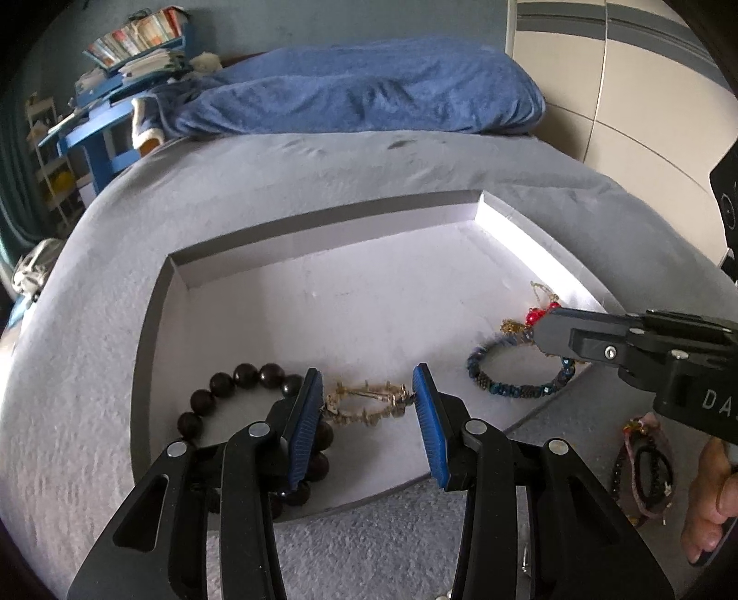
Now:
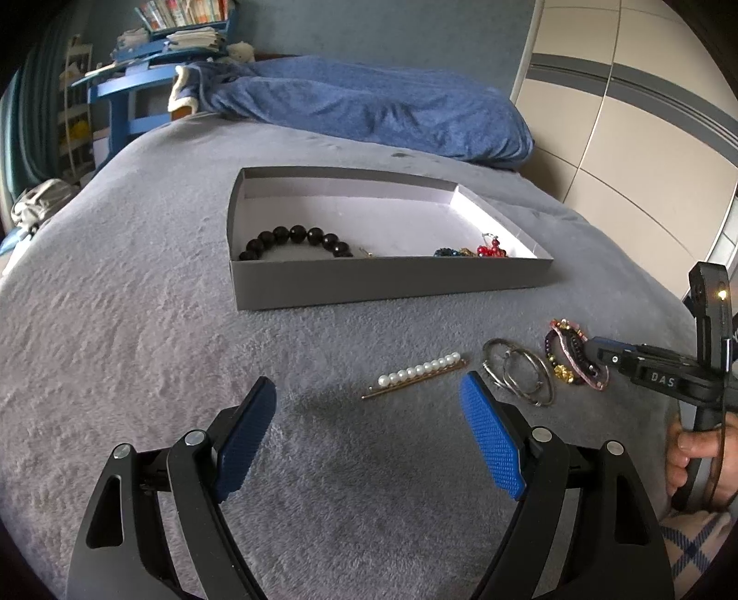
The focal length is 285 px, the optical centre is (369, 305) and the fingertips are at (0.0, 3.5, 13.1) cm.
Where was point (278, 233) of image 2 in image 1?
[217, 386]
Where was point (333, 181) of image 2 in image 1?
[299, 236]
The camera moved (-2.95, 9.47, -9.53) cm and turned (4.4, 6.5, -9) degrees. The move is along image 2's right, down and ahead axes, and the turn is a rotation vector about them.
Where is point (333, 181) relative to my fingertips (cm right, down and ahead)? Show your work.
Same point in image 1: (299, 236)
Lens distortion: too large to triangulate
Depth by eye ≈ 30.6 cm
Right of the camera ≈ -4.1 cm
Down from the camera ≈ -14.3 cm
Offset = (right, down, depth) − fingertips = (-4.1, -14.3, 30.6) − (0.0, 3.5, 13.1) = (-4.1, -17.8, 17.5) cm
Between the fingers? no
